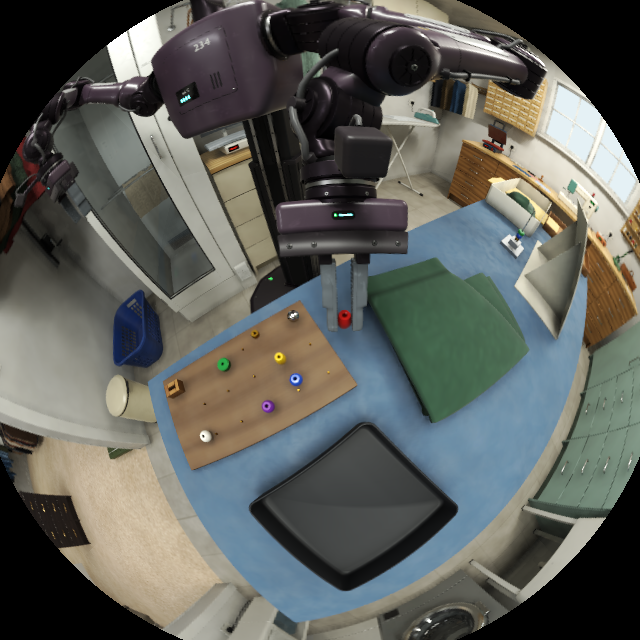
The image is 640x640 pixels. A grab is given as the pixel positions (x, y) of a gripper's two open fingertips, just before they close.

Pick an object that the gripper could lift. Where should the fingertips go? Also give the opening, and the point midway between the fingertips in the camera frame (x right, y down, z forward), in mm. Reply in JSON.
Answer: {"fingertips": [[258, 407], [282, 406]], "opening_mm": 39, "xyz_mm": [-74, 130, 289]}

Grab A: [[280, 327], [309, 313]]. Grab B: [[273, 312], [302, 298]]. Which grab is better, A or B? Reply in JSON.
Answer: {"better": "A", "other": "misses"}

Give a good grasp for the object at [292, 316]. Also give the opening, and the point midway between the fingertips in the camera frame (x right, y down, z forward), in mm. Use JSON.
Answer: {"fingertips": [[283, 322], [304, 314]], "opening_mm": 38, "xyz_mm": [-44, -3, 353]}

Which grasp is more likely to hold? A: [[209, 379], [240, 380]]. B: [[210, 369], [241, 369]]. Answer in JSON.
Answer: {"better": "B", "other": "misses"}

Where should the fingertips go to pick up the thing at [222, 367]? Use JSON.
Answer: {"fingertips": [[219, 377], [231, 354]]}

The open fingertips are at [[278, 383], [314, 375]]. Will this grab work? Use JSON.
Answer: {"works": true}

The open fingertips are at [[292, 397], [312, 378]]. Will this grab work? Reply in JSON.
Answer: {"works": false, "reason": "slips"}

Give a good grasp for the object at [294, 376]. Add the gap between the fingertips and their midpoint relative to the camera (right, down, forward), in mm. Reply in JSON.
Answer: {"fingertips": [[287, 389], [306, 371]], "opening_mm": 41, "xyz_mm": [-34, 91, 305]}

